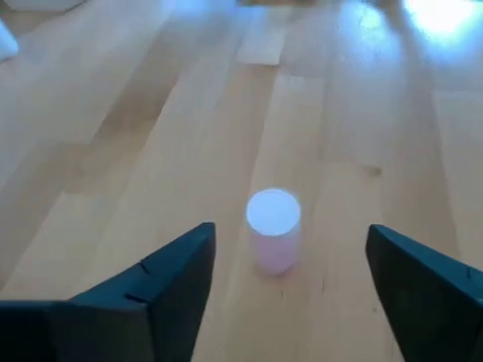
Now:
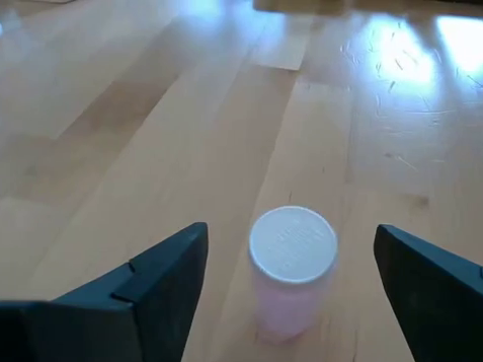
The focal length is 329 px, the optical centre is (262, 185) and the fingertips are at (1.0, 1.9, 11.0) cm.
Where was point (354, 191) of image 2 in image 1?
[324, 165]
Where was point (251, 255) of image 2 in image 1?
[248, 224]
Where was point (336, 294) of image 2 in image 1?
[311, 245]
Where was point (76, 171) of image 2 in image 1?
[111, 168]
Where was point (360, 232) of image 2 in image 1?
[328, 199]
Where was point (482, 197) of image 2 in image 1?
[422, 164]
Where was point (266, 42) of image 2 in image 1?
[250, 37]
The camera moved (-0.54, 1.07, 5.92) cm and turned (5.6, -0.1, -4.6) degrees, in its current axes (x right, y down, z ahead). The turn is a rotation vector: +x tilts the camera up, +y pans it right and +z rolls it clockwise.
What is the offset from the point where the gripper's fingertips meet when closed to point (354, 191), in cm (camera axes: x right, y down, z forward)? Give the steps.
Match in image 1: (324, 165)
Lens distortion: small
With the camera's turn undone = (324, 165) rotated by (-5.6, 0.1, 4.6) degrees = (325, 202)
Shift in x = 325 - 354 = -29 px
Pixels from centre = 325 - 262 = 63 px
Depth = (focal length × move right - pixels from centre × move ahead) / shift = (329 × (-0.54) - 63 × 5.92) / (-29) = (-177.66 - 372.96) / (-29) = -550.62 / (-29) = 19.0 cm
Right of the camera = (x - centre x) × depth / focal length = (354 - 262) × 19.0 / 329 = 5.3 cm
Down from the camera = (y - centre y) × depth / focal length = (191 - 185) × 19.0 / 329 = 0.3 cm
From the fingertips = (right, down, depth) - fingertips = (5.3, 0.3, 19.0) - (1.0, 1.9, 11.0) = (4.3, -1.6, 8.0) cm
Would closing now pinch that exact spot? no
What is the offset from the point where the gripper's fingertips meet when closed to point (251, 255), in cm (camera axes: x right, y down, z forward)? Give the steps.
Match in image 1: (248, 224)
Lens distortion: small
With the camera's turn undone = (248, 224) rotated by (-5.6, 0.1, 4.6) degrees = (244, 256)
Shift in x = 244 - 251 = -7 px, too small to triangulate
Depth by eye ≈ 9.6 cm
Right of the camera = (x - centre x) × depth / focal length = (251 - 262) × 9.6 / 329 = -0.3 cm
Down from the camera = (y - centre y) × depth / focal length = (255 - 185) × 9.6 / 329 = 2.0 cm
From the fingertips = (right, down, depth) - fingertips = (-0.3, 2.0, 9.6) - (1.0, 1.9, 11.0) = (-1.3, 0.1, -1.4) cm
Would closing now pinch that exact spot? yes
